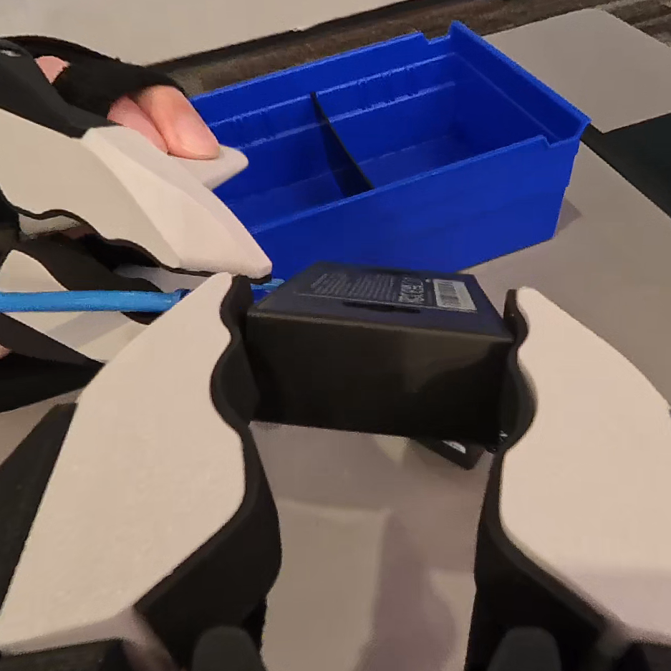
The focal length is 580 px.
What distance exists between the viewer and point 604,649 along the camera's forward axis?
0.197ft

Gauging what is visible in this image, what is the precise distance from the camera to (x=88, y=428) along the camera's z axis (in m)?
0.09

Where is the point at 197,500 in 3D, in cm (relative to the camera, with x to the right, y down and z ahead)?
(-1.7, 2.1, 7.5)

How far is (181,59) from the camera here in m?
2.74

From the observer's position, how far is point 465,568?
0.966ft

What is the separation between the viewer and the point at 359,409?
0.12 meters

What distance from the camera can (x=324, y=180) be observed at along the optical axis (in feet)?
1.82

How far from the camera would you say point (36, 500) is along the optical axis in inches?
3.00

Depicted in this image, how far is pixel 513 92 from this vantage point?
0.44m

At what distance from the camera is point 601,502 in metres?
0.07
